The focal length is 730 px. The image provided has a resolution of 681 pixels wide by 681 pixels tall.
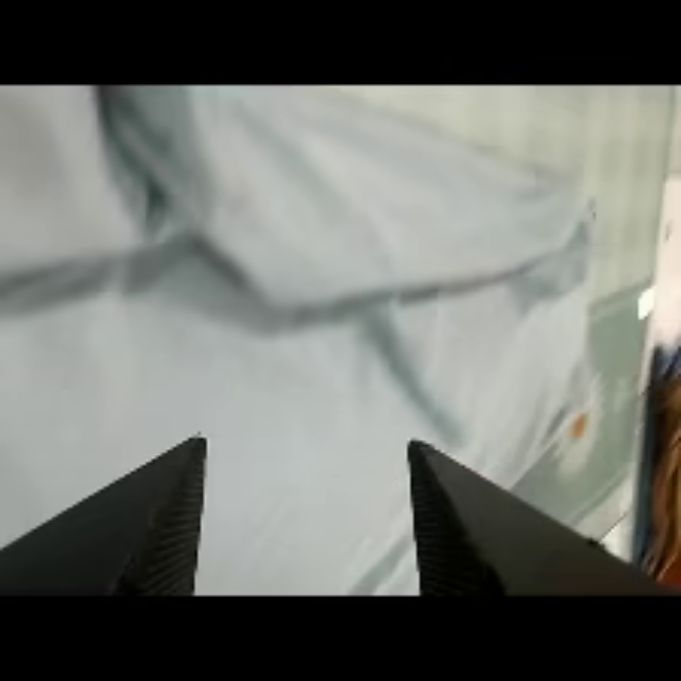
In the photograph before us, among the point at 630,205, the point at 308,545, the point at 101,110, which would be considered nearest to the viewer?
the point at 101,110

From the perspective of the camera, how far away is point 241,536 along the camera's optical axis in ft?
1.263

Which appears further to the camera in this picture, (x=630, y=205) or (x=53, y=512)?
(x=630, y=205)

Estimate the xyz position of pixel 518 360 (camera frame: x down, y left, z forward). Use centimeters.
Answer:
(0.6, -16.1, 58.4)

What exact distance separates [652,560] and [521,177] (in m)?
0.635

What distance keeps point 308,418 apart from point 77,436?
141 mm

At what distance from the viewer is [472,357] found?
0.529 metres

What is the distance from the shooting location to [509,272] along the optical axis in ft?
1.799

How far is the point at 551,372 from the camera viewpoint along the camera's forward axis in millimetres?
637

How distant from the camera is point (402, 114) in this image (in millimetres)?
420

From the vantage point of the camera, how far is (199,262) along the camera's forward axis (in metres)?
0.329

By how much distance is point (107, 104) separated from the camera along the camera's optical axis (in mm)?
281

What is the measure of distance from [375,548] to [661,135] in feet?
1.737

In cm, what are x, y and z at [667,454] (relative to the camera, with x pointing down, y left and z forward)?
(12.7, -43.4, 90.5)

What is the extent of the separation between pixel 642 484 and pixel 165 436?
73.6 centimetres

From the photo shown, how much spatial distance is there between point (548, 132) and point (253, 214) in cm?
31.1

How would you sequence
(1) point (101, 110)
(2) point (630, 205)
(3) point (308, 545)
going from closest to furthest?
(1) point (101, 110), (3) point (308, 545), (2) point (630, 205)

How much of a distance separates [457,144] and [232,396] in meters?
0.230

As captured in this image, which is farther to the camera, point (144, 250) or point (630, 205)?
point (630, 205)

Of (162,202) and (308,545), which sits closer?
(162,202)

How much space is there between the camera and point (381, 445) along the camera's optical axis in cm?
46.2

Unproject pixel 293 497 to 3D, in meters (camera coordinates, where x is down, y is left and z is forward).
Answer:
(0.081, 0.013, 0.410)

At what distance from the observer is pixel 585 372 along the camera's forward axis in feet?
2.277
